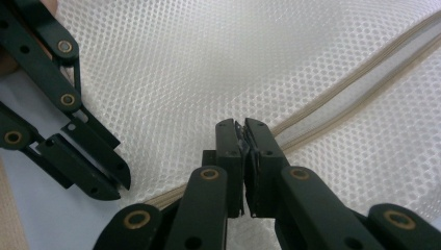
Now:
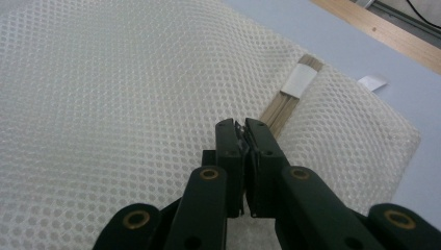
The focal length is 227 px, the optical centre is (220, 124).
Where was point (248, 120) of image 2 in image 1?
on the gripper
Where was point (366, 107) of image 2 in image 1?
out of view
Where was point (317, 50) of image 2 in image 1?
out of view
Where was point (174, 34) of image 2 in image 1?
out of view
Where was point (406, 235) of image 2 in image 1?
on the gripper
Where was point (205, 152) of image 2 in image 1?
on the gripper
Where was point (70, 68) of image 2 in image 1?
out of view
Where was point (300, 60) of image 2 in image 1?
out of view
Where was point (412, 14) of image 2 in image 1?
out of view
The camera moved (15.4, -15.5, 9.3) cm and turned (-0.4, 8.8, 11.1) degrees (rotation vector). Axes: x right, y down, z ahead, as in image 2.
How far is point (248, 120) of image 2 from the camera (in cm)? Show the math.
Same point in image 1: it moves with the camera, so can't triangulate
Estimated depth ≈ 9.8 cm
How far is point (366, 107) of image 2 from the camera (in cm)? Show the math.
Same point in image 1: out of view, so can't triangulate
Estimated depth ≈ 13.0 cm
